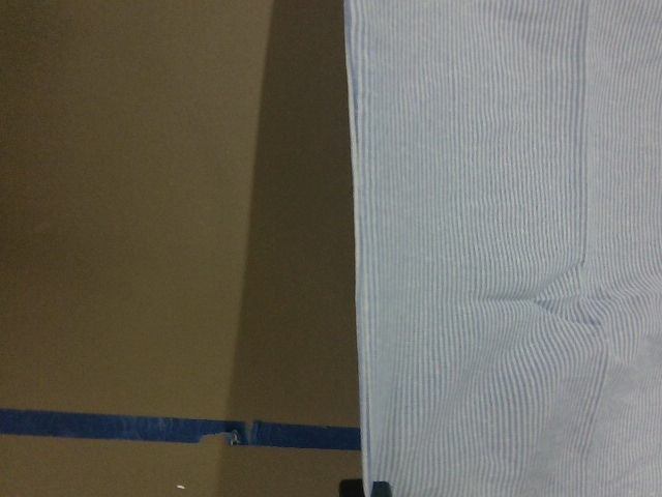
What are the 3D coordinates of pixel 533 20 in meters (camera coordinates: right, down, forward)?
(0.097, -0.111, 0.230)

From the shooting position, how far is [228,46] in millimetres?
202

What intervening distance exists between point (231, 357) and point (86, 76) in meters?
0.13

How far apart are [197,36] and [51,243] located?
102mm

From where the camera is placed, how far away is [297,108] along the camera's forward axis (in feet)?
0.68

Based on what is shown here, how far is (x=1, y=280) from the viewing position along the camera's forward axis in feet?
0.60

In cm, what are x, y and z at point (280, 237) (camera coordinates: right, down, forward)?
(-2.2, -0.6, 20.6)

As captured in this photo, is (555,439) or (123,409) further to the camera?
(555,439)

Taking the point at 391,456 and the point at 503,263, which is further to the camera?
the point at 503,263

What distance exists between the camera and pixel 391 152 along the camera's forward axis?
0.710ft

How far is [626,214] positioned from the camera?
24.2 centimetres

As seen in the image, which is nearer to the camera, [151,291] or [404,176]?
[151,291]

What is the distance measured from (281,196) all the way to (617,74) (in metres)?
0.18

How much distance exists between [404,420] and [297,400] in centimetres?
4.6

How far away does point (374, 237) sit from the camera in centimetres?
21.4

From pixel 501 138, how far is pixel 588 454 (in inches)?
6.14

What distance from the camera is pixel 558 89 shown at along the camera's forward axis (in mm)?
234

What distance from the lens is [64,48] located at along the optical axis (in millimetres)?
189

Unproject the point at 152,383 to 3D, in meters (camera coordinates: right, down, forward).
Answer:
(-0.072, 0.054, 0.195)

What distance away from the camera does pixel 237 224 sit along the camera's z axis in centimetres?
20.3

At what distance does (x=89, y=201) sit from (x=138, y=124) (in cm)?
3.6
